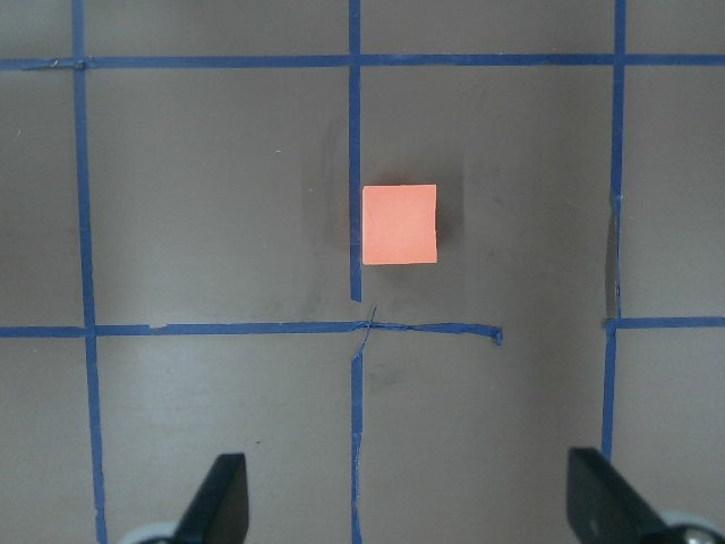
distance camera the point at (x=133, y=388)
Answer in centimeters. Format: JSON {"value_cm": 48.8}
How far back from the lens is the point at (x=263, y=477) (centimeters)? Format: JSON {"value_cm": 49.9}
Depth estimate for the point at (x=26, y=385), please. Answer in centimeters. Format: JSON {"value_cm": 48.6}
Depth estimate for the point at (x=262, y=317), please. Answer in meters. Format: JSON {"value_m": 0.484}
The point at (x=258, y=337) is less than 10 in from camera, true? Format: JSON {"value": false}
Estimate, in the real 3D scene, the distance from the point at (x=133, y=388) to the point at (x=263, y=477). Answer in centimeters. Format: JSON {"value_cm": 14.8}
